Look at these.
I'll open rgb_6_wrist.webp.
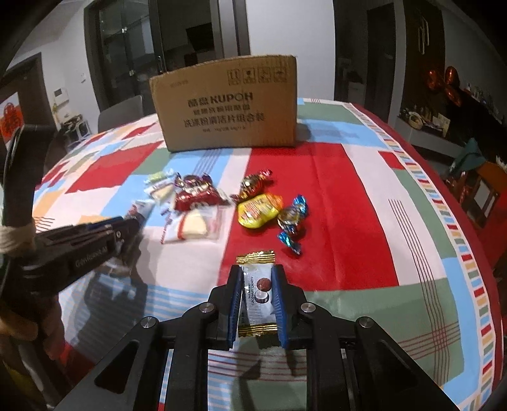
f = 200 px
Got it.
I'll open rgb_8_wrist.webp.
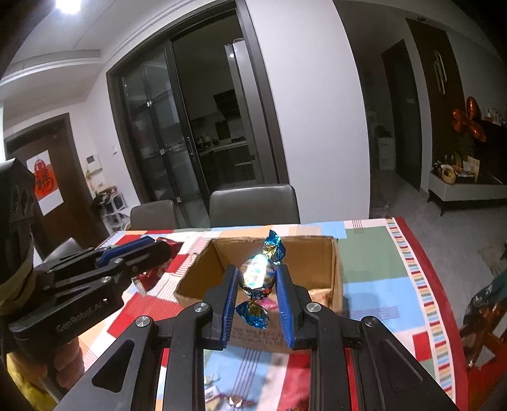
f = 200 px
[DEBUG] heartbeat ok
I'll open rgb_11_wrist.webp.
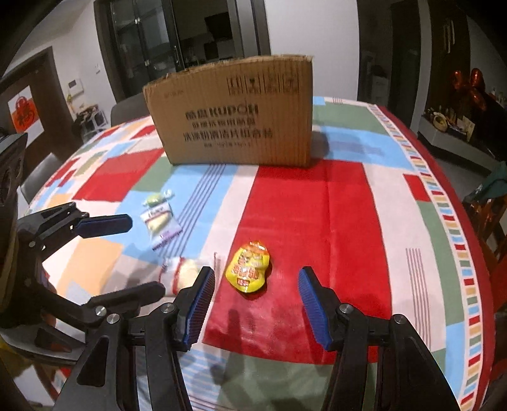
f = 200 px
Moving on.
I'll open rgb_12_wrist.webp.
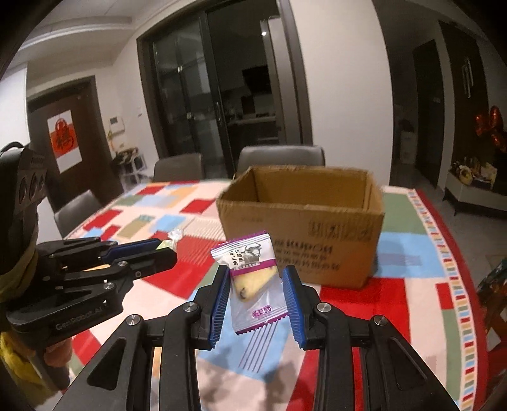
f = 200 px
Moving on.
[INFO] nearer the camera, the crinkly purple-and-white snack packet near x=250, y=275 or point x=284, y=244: crinkly purple-and-white snack packet near x=250, y=275
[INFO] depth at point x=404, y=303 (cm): 22.7
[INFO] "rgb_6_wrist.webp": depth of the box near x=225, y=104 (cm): 25.5
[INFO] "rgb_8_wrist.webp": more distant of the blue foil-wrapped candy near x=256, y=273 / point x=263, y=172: point x=263, y=172
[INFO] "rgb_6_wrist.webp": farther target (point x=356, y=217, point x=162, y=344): point x=356, y=217
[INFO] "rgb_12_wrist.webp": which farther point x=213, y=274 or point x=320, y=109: point x=320, y=109
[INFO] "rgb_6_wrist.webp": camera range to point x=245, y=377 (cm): 9.7
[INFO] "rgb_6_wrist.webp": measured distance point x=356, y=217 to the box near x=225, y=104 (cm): 23.6
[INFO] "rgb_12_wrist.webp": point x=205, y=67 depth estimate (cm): 128.5
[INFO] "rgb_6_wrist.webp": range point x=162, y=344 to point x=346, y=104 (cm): 75.6
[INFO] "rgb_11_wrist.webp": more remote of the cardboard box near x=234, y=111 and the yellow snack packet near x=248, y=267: cardboard box
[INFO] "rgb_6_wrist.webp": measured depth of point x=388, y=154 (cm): 28.5
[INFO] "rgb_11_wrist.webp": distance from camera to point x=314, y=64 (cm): 95.5
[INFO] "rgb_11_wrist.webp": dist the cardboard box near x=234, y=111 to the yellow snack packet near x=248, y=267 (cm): 18.4
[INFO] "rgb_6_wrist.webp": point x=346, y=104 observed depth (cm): 55.2
